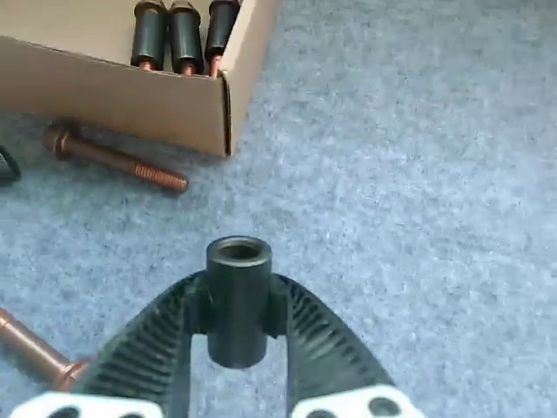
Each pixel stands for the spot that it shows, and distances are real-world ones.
Q: need distance the point at (126, 254) to the point at (95, 293)
A: 0.8 inches.
Q: From the camera, how far is the point at (14, 165)?
(A) 5.2 inches
(B) 8.1 inches
A: (B) 8.1 inches
Q: Give the depth of the point at (126, 254) relative to the camera.
(A) 11.5 inches
(B) 7.4 inches
A: (B) 7.4 inches
Q: Estimate how far from the lens the point at (117, 329) is.
(A) 3.5 inches
(B) 0.9 inches
(C) 1.8 inches
(D) 6.9 inches
A: (D) 6.9 inches
Q: I want to know how far the point at (244, 359) is from the camera.
(A) 1.0 inches
(B) 4.5 inches
(C) 2.2 inches
A: (B) 4.5 inches
Q: Quick one: depth of the point at (353, 297)?
(A) 10.5 inches
(B) 7.4 inches
A: (B) 7.4 inches
Q: If you stretched a string from the point at (14, 165) straight to the point at (117, 329), how long would it be?
(A) 1.9 inches
(B) 4.1 inches
(C) 8.7 inches
A: (B) 4.1 inches
